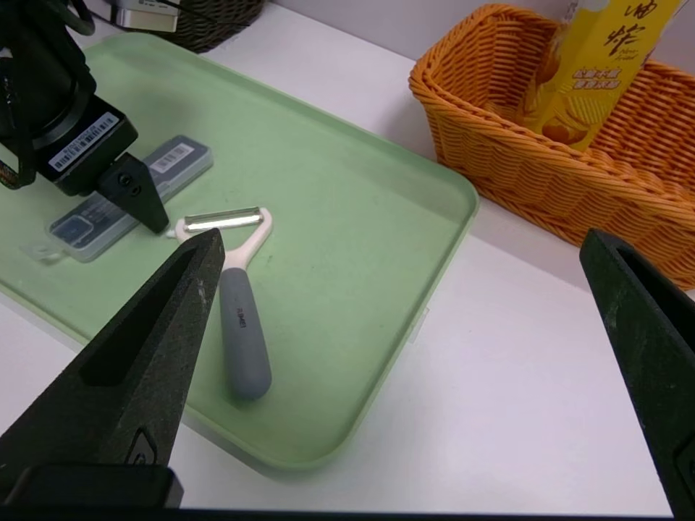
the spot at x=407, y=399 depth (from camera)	10.8 inches
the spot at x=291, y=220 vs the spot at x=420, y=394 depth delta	2.8 inches
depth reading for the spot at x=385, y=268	13.0 inches
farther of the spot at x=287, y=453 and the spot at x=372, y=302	The spot at x=372, y=302
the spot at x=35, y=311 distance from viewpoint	10.8 inches
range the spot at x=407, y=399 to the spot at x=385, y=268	3.7 inches
